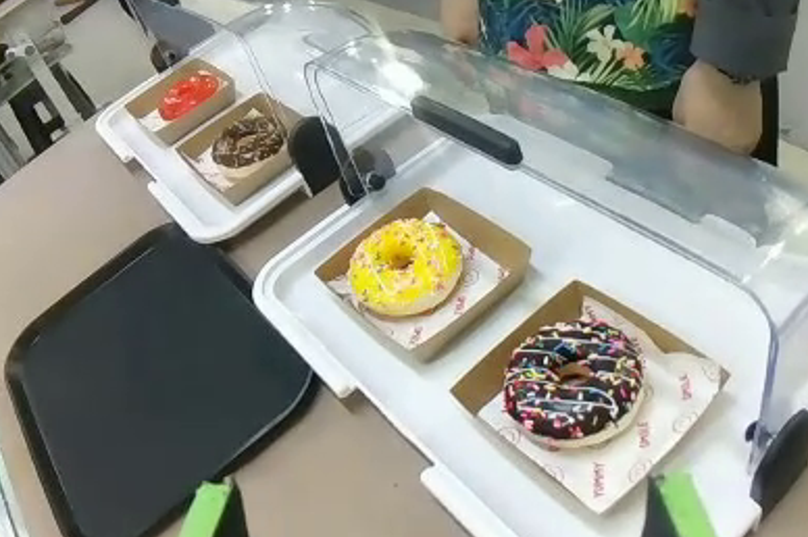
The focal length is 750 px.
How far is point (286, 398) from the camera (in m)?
0.588
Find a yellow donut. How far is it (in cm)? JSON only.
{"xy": [407, 263], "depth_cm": 61.7}
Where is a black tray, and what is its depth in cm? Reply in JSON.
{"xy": [153, 377], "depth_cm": 65.3}
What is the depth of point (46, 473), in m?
0.603
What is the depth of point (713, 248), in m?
0.332
